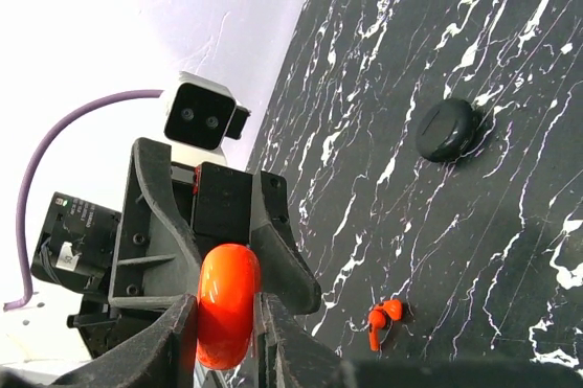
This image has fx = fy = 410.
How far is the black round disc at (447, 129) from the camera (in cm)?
28.9
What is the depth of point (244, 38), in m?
0.692
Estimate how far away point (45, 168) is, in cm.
67.2
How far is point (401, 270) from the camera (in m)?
0.339
